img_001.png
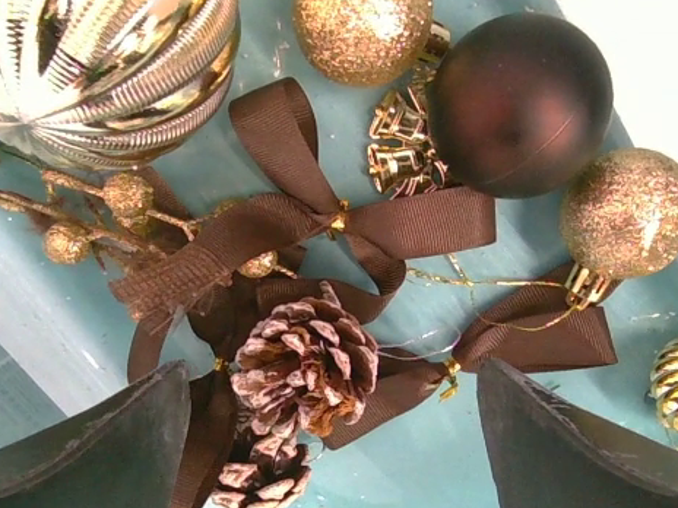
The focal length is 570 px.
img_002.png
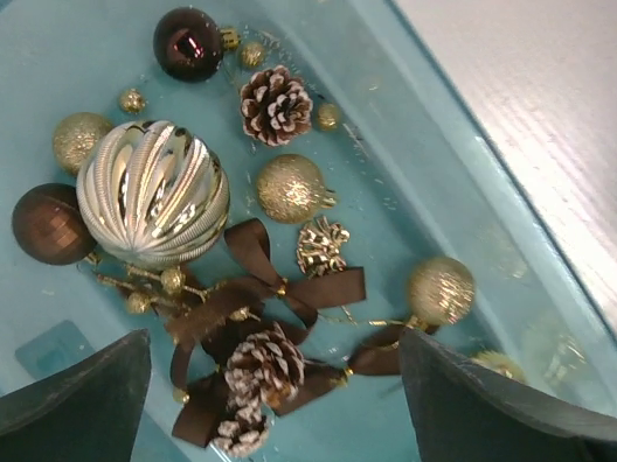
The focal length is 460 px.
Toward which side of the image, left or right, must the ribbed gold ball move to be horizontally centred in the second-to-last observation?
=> right
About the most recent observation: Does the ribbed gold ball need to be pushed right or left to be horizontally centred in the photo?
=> right
